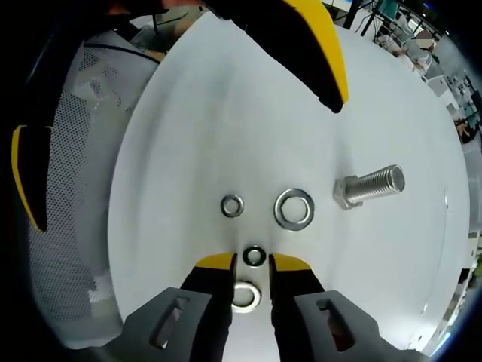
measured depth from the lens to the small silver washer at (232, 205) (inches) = 5.1
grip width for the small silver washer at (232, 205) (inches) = 0.7
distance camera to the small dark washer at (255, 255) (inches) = 4.7
